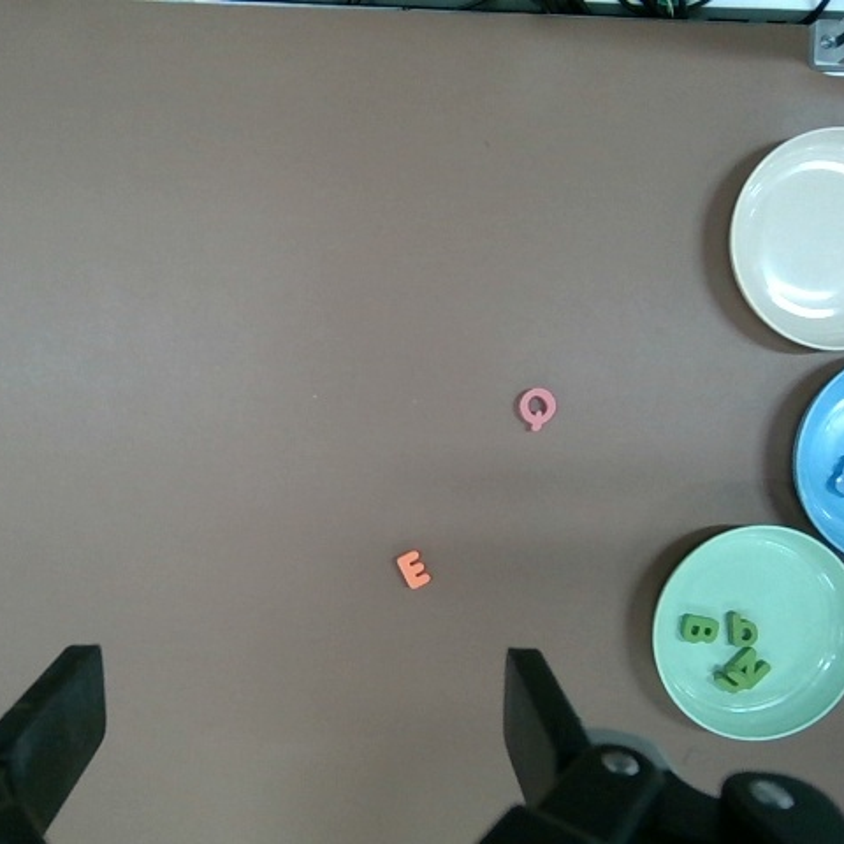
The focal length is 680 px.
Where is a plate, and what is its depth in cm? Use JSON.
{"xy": [772, 575], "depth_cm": 63.5}
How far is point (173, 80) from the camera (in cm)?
60.0
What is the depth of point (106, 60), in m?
0.597
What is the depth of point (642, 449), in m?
0.631
